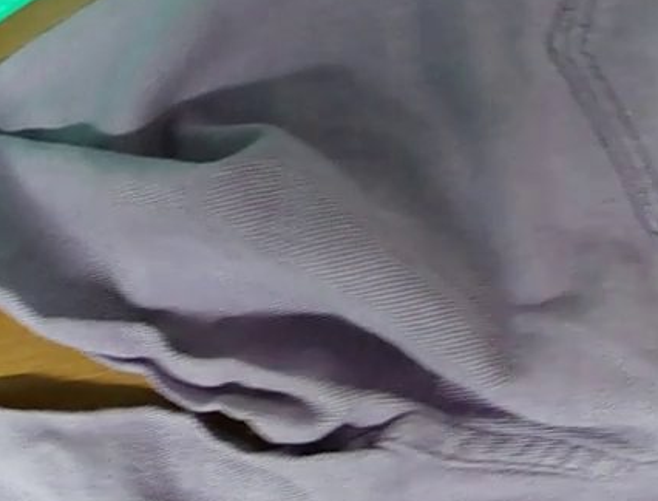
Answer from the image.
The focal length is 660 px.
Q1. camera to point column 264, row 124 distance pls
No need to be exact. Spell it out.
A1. Twenty-one centimetres

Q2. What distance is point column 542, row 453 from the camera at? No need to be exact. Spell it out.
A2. Nineteen centimetres

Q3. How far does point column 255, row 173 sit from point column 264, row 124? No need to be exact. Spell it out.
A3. Three centimetres

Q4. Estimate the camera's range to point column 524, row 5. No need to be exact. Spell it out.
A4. Twenty centimetres

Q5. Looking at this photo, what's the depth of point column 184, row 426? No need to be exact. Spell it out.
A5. Twenty-two centimetres

